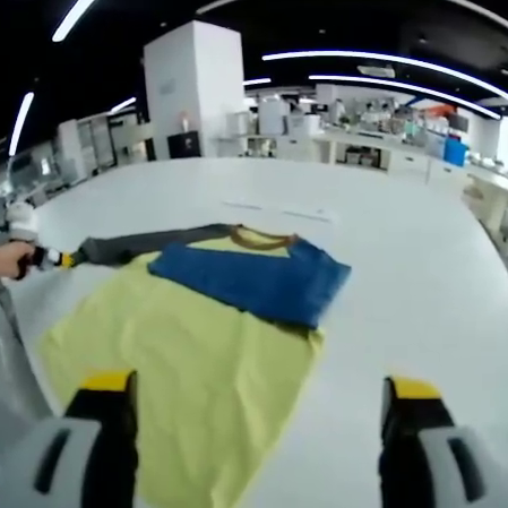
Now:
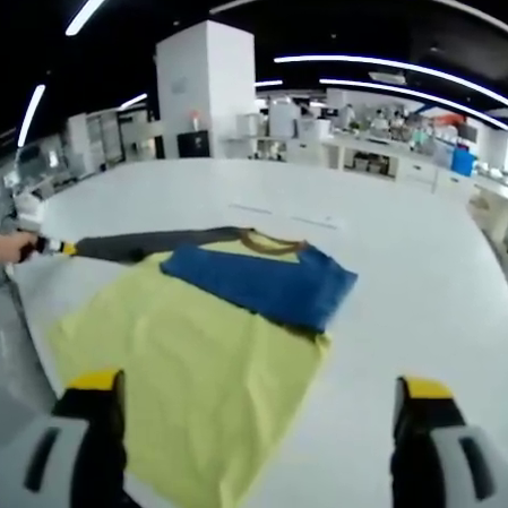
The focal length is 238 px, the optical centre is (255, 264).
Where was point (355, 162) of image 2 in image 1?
[347, 156]
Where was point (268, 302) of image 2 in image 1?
[258, 299]
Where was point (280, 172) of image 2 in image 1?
[270, 168]
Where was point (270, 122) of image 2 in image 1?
[260, 120]
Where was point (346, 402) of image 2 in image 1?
[342, 400]
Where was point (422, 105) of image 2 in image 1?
[412, 97]
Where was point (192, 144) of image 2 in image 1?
[183, 145]
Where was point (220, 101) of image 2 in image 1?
[209, 101]
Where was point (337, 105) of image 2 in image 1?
[327, 101]
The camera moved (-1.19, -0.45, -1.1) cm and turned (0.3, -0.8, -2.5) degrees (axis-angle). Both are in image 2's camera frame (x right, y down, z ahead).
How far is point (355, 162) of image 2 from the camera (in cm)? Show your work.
Match in image 1: (347, 156)
Lens distortion: too large to triangulate
Depth ~ 384.3 cm
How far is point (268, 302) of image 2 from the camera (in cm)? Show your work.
Match in image 1: (258, 299)
Lens distortion: small
Corrected for the turn = (258, 299) rotated by (-0.3, 0.8, 2.5) degrees = (260, 300)
Disparity in x = 260 - 268 = -8 px, too small to triangulate
Depth ~ 32.3 cm
